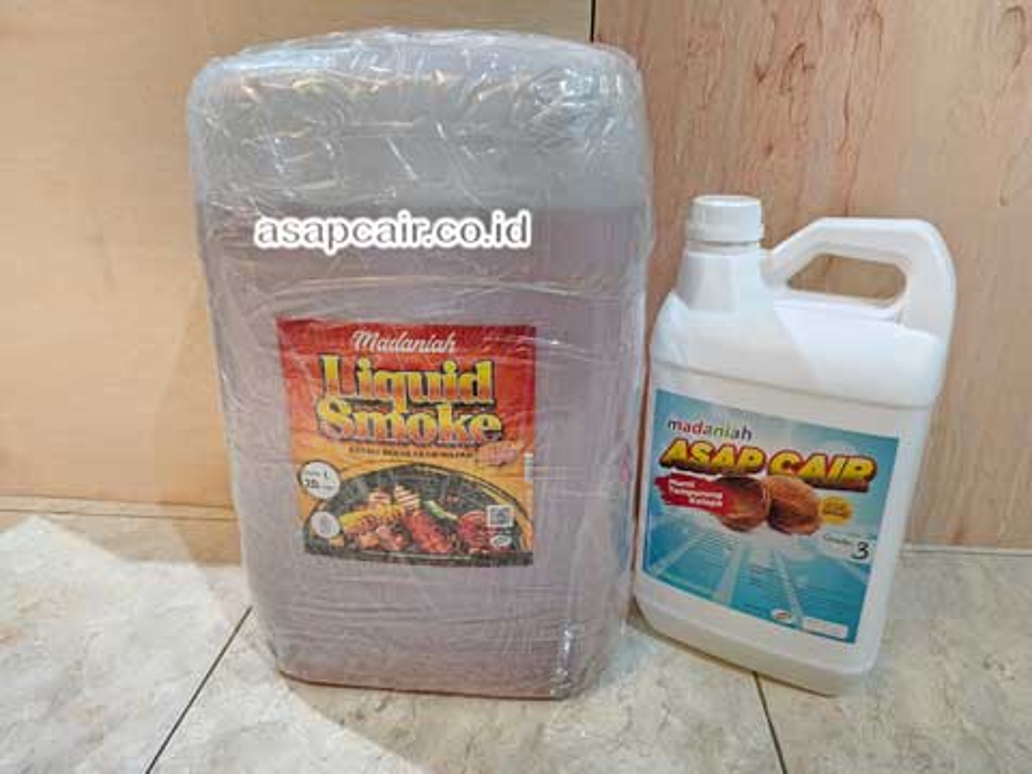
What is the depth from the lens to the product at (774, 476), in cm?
49.7
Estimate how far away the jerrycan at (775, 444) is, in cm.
49.7
